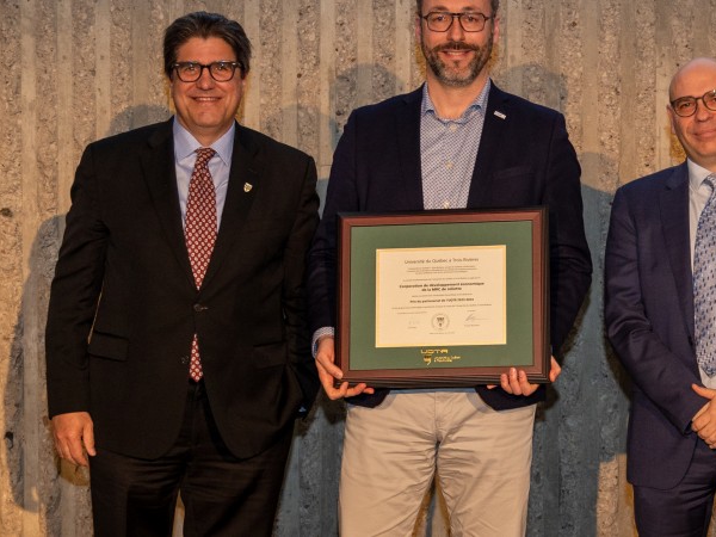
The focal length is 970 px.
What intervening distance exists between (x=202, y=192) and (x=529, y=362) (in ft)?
3.35

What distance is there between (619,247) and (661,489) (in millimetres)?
661

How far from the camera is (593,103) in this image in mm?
3558

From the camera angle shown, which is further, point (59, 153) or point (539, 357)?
point (59, 153)

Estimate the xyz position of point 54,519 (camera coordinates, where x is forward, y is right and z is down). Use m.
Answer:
(3.82, -1.16, 0.96)

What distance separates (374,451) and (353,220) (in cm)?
63

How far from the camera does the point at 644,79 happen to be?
3542 millimetres

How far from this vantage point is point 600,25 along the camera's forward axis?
3.55 m

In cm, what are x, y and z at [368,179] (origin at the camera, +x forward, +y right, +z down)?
(267, 3, -24)

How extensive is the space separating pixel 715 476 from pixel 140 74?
8.19 feet

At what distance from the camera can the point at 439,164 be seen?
2.63 m

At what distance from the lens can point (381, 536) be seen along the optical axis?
2.61 m

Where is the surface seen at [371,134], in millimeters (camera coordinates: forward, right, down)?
(2705, 39, -373)

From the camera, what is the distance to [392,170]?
2.64 metres

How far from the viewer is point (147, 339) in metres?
2.65

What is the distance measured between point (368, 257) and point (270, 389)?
0.51 meters

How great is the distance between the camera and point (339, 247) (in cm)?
245

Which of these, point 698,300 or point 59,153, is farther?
point 59,153

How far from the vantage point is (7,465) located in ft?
12.5

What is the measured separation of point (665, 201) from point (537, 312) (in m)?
0.57
